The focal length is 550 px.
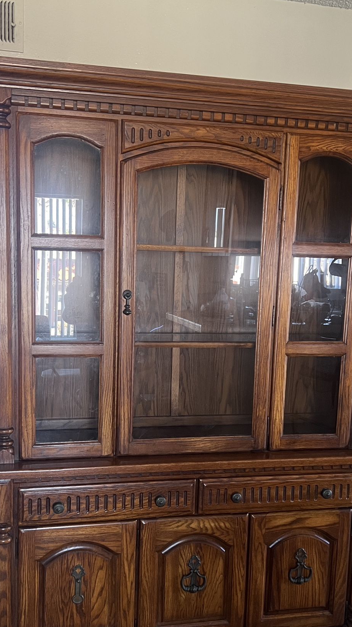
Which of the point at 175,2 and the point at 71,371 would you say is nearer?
the point at 71,371

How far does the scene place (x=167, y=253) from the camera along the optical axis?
76.2 inches

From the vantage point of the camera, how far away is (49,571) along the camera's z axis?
1.80 meters

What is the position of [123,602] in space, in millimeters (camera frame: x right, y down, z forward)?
(-179, 988, 1859)

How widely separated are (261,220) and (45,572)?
1.40 m

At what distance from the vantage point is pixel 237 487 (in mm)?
1927

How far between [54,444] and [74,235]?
688mm

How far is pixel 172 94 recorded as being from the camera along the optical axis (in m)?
1.77

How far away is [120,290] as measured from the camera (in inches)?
72.0

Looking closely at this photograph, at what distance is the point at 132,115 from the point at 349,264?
930 millimetres

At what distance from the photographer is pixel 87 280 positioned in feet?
5.98

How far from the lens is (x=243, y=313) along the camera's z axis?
2.00 meters

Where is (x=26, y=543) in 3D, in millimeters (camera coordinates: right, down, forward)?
(-487, 750, 1774)

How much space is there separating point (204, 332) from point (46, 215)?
688mm

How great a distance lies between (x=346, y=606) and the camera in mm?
2069

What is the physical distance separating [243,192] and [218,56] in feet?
2.31

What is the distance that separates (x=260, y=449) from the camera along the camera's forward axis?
199 centimetres

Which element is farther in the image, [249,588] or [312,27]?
[312,27]

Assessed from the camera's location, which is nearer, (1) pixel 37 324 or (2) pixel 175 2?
(1) pixel 37 324

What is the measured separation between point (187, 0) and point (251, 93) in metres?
0.70

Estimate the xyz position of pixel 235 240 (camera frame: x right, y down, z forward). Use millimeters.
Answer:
(214, -263, 1983)
